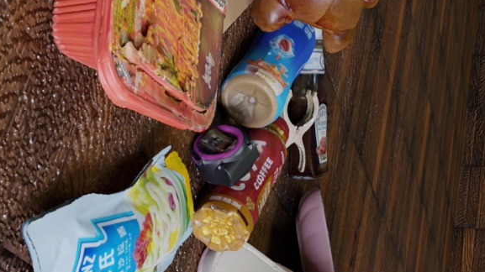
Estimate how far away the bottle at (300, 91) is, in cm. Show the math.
Edges: (315, 29), (314, 178)
Real size ~ 19.1 cm
Size in pixels = sqrt((315 - 314)**2 + (178 - 29)**2) = 149 px
Focal length ~ 770 px
Depth = focal length * real size / size in pixels = 770 * 19.1 / 149 = 98.7 cm
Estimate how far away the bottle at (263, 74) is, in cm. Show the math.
Edges: (296, 20), (242, 126)
Real size ~ 12.9 cm
Size in pixels = sqrt((296 - 242)**2 + (126 - 20)**2) = 119 px
Depth = focal length * real size / size in pixels = 770 * 12.9 / 119 = 83.5 cm
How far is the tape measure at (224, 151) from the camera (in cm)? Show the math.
Edges: (191, 155), (258, 155)
Real size ~ 6.2 cm
Size in pixels = 258 - 191 = 67 px
Depth = focal length * real size / size in pixels = 770 * 6.2 / 67 = 71.3 cm
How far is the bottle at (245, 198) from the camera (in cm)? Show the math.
Edges: (278, 118), (212, 249)
Real size ~ 14.8 cm
Size in pixels = sqrt((278 - 212)**2 + (249 - 118)**2) = 147 px
Depth = focal length * real size / size in pixels = 770 * 14.8 / 147 = 77.5 cm
